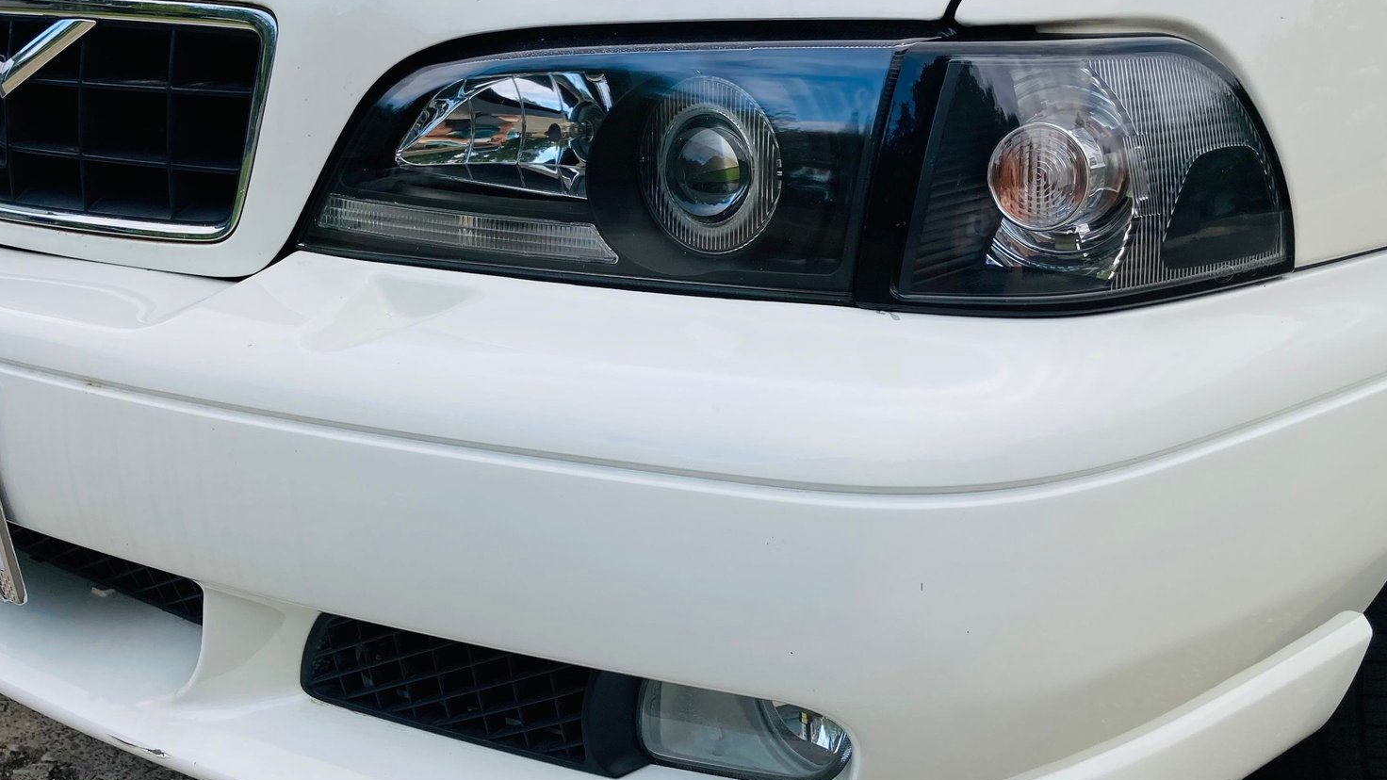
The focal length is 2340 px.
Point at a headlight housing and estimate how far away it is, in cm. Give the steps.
Location: (822, 170)
Opposite edges: (332, 162), (1274, 177)
Apparent span = sqrt((1274 - 332)^2 + (177 - 162)^2) = 942 px
Physical span ≈ 58.5 cm
Distance from the camera = focal length * physical span / apparent span = 2340 * 58.5 / 942 = 145.3 cm
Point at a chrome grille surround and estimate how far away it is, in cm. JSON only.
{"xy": [55, 9], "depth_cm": 171.3}
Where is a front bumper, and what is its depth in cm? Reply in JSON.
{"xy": [648, 531], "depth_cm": 138.7}
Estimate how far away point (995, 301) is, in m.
1.41
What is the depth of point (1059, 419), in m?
1.36
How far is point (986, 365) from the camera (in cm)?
137.2
